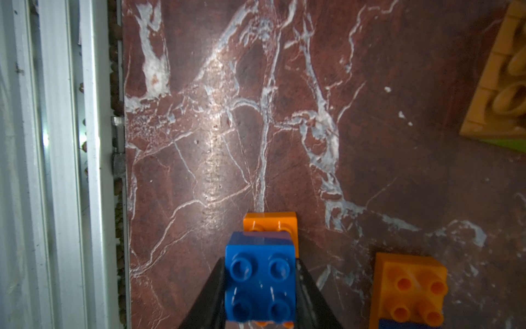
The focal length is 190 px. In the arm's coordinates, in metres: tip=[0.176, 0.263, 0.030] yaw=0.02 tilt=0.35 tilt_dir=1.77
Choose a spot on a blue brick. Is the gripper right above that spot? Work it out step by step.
Blue brick: pixel (260, 273)
Going straight down, the gripper lands at: (259, 267)
Offset right in the picture ≈ 0.001 m
Offset up in the picture ≈ 0.006 m (measured parallel to the ground, though from here the point appears below the landing spot)
Picture right, in the arm's axes = (cos(yaw), sin(yaw)) = (cos(0.02), sin(0.02)) = (1.000, 0.020)
Picture up, in the arm's axes = (-sin(yaw), cos(yaw)) = (-0.020, 1.000)
Move = offset right · picture right + offset up · picture up = 0.001 · (1.000, 0.020) + 0.006 · (-0.020, 1.000) = (0.001, 0.006) m
New position = tip + move = (0.176, 0.263) + (0.001, 0.006) = (0.177, 0.269) m
Distance to move = √(0.001² + 0.006²) = 0.006 m
Lined up (within 0.02 m)? 0.006 < 0.02, so yes
